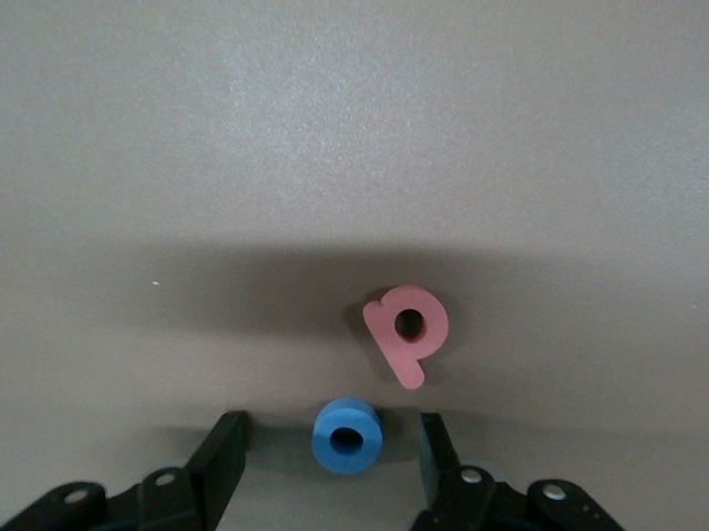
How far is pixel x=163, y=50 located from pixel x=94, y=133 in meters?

0.034 metres

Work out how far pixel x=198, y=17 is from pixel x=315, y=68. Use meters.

0.038 metres

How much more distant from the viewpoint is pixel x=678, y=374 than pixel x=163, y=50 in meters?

0.025 metres

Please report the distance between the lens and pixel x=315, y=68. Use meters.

0.134 metres

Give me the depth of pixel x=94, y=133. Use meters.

0.134 metres

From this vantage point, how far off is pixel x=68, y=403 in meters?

0.148 metres

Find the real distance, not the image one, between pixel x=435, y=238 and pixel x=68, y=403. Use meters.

0.139 metres

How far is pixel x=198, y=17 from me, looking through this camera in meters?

0.130 metres

